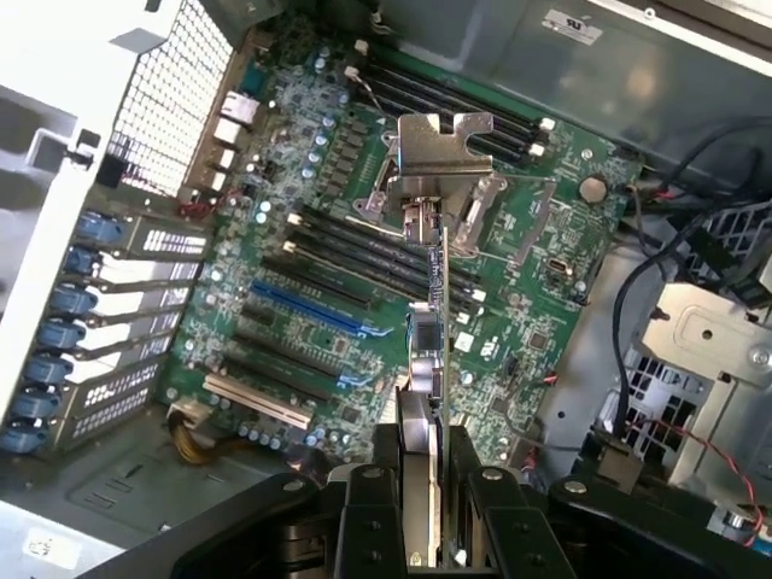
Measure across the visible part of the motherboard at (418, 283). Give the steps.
Real size ≈ 28.8 cm
Edge pixels: (219, 205), (567, 341)
Size in the image = sqrt((567 - 219)^2 + (341 - 205)^2) = 374 px
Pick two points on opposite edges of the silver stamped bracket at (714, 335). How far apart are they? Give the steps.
Real size ≈ 4.7 cm
Edge pixels: (699, 374), (729, 301)
Size in the image = sqrt((729 - 699)^2 + (374 - 301)^2) = 79 px
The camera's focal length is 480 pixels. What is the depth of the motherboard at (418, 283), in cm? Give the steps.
Distance = focal length * real size / size in the image = 480 * 28.8 / 374 = 37.0 cm
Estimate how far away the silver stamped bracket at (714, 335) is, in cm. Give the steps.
Distance = focal length * real size / size in the image = 480 * 4.7 / 79 = 28.6 cm
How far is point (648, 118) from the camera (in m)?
0.308
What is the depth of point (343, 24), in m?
0.346
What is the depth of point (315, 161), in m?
0.355
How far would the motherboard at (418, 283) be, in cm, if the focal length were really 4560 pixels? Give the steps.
Distance = focal length * real size / size in the image = 4560 * 28.8 / 374 = 351.1 cm
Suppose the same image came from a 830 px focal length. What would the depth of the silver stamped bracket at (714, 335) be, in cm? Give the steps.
Distance = focal length * real size / size in the image = 830 * 4.7 / 79 = 49.4 cm
